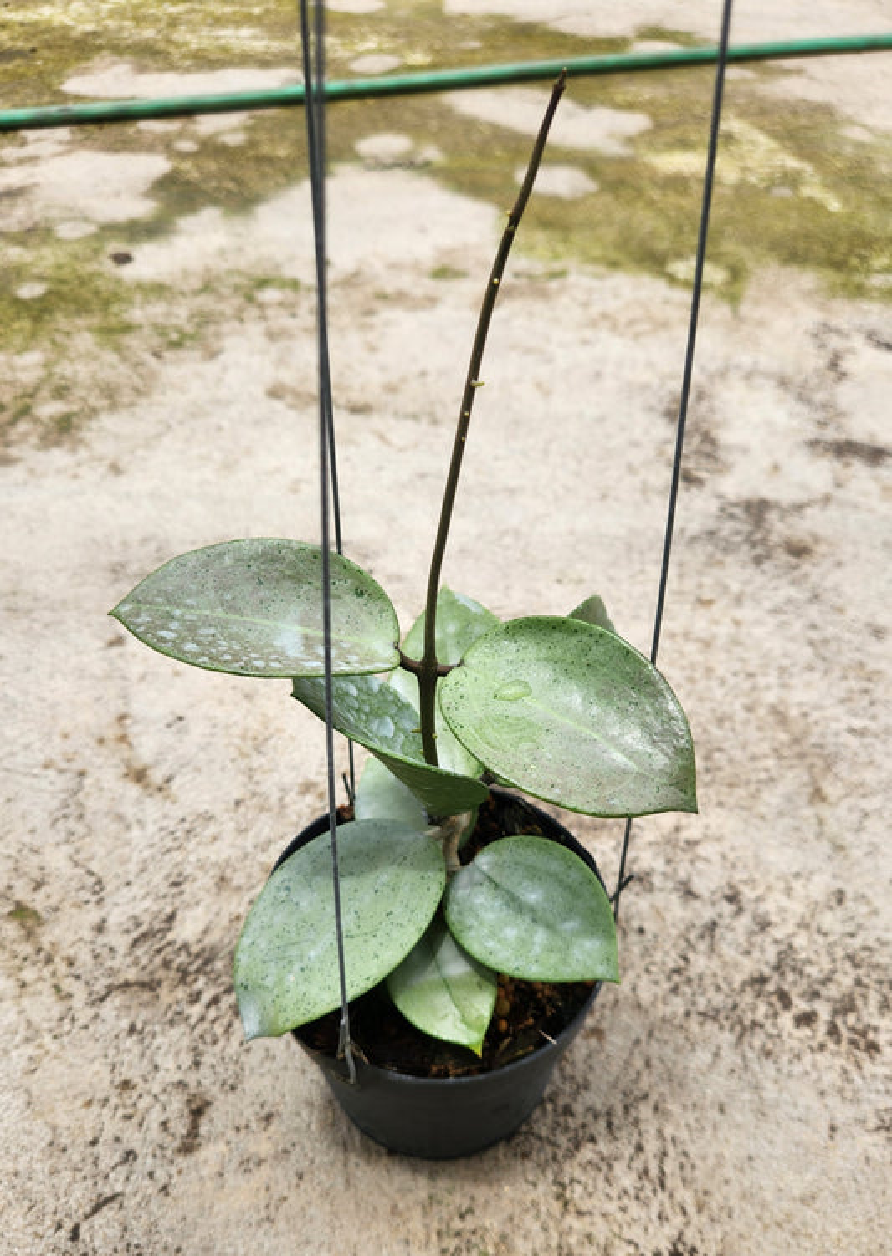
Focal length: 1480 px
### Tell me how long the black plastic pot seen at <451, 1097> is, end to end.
Approx. 13.5 cm.

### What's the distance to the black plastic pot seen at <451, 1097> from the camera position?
Approx. 52.0 cm.

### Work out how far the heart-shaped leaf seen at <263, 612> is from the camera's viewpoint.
Approx. 47.1 cm.

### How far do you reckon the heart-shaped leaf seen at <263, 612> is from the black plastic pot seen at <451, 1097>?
Approx. 18.7 cm.

